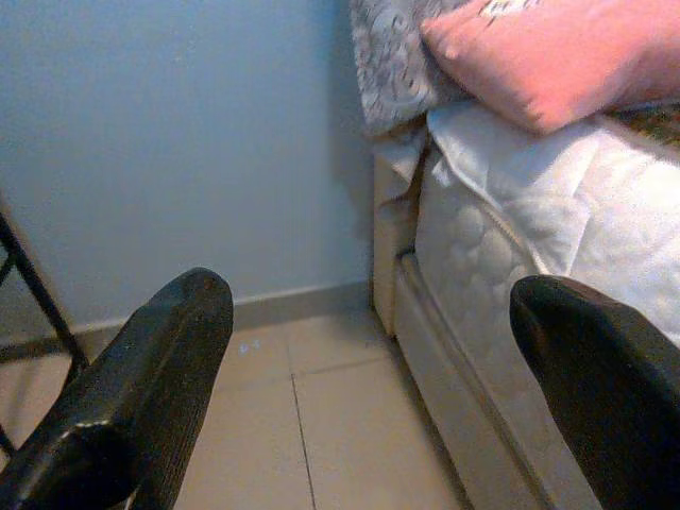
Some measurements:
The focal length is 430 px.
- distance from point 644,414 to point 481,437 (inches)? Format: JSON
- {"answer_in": 23}
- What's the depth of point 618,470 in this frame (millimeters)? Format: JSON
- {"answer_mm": 69}
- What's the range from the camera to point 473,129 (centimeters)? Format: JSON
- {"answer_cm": 56}
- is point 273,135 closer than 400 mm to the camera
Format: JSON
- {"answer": false}
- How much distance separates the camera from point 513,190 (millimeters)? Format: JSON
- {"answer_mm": 457}
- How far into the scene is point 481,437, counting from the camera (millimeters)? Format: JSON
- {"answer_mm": 579}
